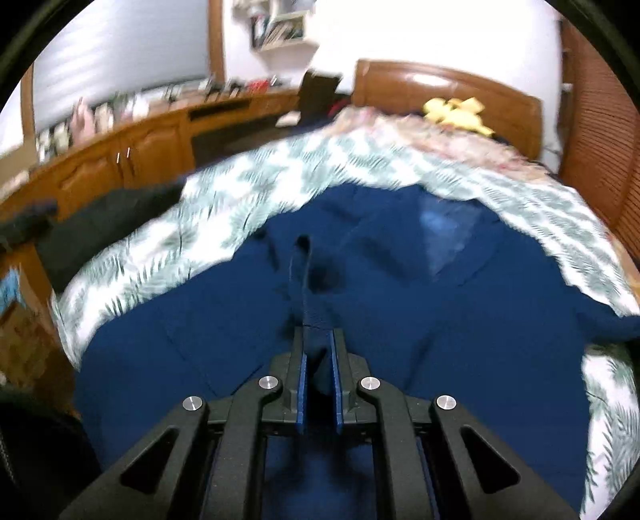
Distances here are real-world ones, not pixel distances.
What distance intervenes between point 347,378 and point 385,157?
27.03 inches

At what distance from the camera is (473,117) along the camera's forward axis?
1065 millimetres

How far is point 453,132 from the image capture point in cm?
108.8

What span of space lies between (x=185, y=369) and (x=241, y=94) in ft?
5.633

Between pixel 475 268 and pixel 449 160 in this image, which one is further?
pixel 449 160

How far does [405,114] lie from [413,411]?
5.388 feet

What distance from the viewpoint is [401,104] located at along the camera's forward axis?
132.2 centimetres

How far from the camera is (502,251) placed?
283 millimetres

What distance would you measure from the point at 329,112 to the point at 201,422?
1650mm

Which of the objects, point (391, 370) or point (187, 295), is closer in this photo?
point (391, 370)

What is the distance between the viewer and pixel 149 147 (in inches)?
34.79

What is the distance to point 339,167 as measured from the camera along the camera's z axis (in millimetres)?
545

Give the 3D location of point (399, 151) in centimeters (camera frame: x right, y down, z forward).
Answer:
(26.8, -38.9, 71.7)

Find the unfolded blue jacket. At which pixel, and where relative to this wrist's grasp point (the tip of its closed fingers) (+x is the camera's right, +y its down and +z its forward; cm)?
[400,312], offset (7.2, -0.3, 8.0)

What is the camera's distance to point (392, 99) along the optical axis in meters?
1.338

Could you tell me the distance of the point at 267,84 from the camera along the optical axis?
146.2cm

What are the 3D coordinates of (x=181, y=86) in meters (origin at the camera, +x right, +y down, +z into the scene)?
(-0.861, -1.198, 1.120)
